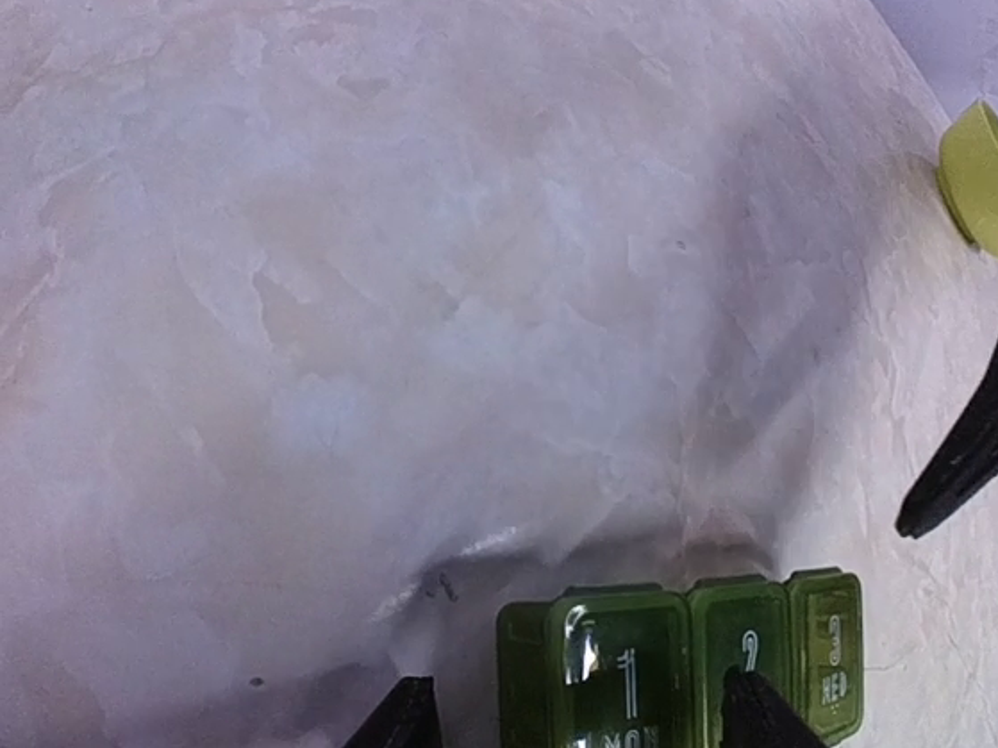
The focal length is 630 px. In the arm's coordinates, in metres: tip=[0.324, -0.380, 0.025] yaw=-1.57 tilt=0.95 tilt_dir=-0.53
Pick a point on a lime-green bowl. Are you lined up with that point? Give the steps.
Lime-green bowl: pixel (986, 181)
Where the gripper would land if lowered straight down: (581, 704)
Error right in the image ~ 0.284 m
Error up in the image ~ 0.228 m
Image right, in the arm's axes = (cos(yaw), sin(yaw)) = (cos(-1.57), sin(-1.57)) = (0.001, -1.000)
Image up, in the arm's axes = (-sin(yaw), cos(yaw)) = (1.000, 0.001)
Move = error right * image right + error up * image up = 0.284 * (0.001, -1.000) + 0.228 * (1.000, 0.001) = (0.228, -0.284) m
Goal = tip + move = (0.324, -0.380) + (0.228, -0.284) = (0.552, -0.664) m
Length of the move = sqrt(0.228**2 + (-0.284)**2) = 0.364 m
Lined up (within 0.02 m)? 0.364 >= 0.02, so no
